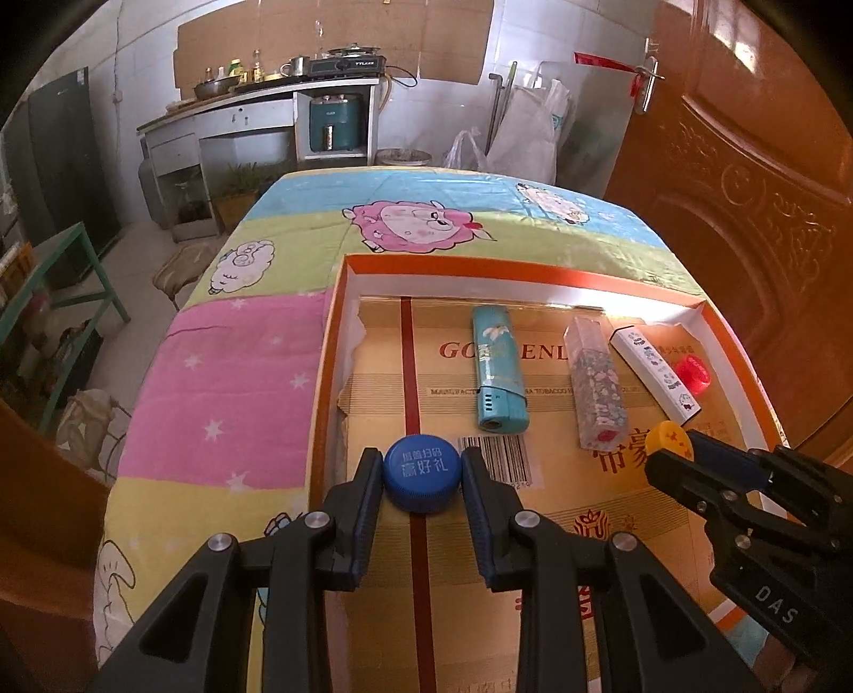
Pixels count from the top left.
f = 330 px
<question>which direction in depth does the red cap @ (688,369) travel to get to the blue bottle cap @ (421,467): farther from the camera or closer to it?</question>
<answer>closer</answer>
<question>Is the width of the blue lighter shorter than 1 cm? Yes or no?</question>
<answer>no</answer>
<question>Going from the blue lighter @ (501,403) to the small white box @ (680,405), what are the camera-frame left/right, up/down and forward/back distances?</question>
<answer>right by 11.9 cm / down by 0.6 cm / forward by 1.0 cm</answer>
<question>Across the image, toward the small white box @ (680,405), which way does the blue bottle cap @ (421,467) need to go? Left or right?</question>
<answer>right</answer>
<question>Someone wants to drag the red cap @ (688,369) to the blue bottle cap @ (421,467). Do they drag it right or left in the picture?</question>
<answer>left</answer>
